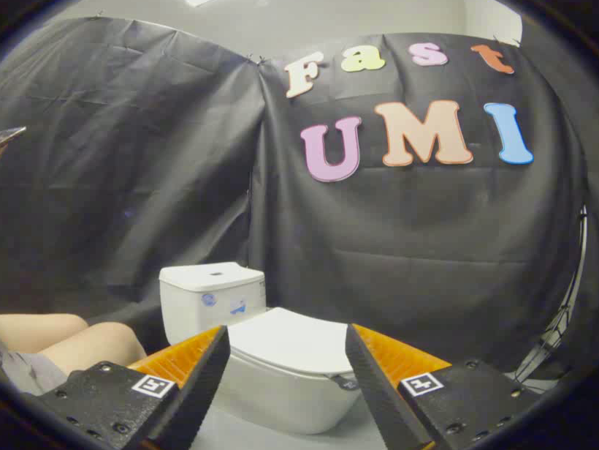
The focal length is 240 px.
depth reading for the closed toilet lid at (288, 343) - 528 mm.
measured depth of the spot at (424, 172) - 727 mm.
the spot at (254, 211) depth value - 1020 mm.
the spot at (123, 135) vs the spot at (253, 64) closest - The spot at (123, 135).
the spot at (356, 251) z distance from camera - 823 mm.
